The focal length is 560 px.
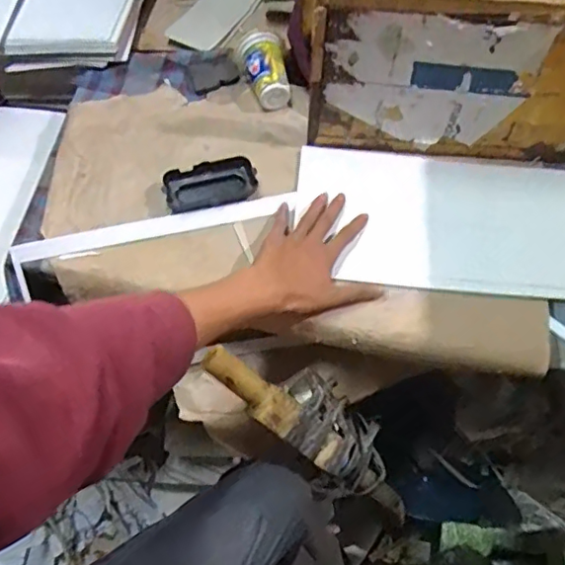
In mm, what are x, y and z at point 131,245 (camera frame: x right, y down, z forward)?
(-175, -43, 656)

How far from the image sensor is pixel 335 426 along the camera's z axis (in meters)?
0.637

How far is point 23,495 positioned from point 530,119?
2.136 feet

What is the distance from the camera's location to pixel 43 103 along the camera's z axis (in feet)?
2.785

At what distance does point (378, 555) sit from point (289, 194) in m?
0.721

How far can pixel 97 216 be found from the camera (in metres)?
0.676

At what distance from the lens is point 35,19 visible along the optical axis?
129.9 centimetres

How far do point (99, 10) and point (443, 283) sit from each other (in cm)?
107.9

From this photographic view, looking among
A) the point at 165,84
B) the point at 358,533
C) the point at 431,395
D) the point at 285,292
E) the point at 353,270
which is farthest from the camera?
the point at 431,395

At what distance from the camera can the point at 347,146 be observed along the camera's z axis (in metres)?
0.723

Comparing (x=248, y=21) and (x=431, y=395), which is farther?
(x=431, y=395)

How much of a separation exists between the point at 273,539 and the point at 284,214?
0.361m

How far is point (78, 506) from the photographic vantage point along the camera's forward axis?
3.782 ft

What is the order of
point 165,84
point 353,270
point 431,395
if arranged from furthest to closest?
point 431,395, point 165,84, point 353,270

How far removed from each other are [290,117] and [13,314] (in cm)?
50.0

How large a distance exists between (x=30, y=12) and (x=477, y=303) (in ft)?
3.896

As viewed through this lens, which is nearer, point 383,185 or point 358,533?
point 383,185

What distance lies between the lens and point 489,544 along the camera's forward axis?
0.681m

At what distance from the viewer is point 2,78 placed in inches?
33.54

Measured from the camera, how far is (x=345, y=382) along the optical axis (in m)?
0.707

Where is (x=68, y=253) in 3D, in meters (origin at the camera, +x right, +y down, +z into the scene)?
(-0.248, -0.034, 0.656)

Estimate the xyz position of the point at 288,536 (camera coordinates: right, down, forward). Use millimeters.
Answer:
(7, 270, 595)

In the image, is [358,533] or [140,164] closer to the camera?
[140,164]
